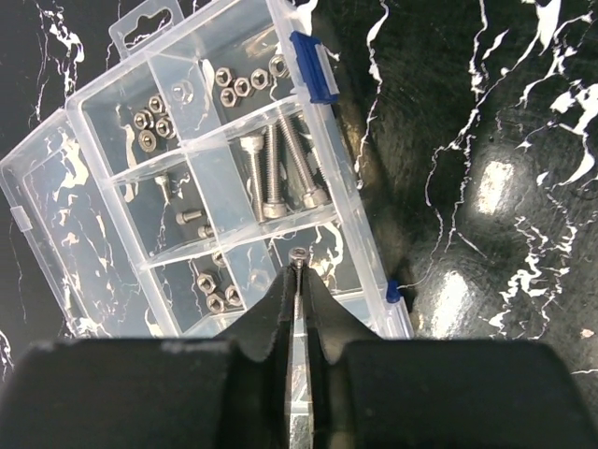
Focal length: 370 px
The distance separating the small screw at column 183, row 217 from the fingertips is 11 cm.
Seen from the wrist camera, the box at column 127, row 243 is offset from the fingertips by 10 cm left.
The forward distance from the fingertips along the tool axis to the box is 5 cm.
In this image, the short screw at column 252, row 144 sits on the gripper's left.
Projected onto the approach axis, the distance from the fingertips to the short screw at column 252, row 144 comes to 8 cm.
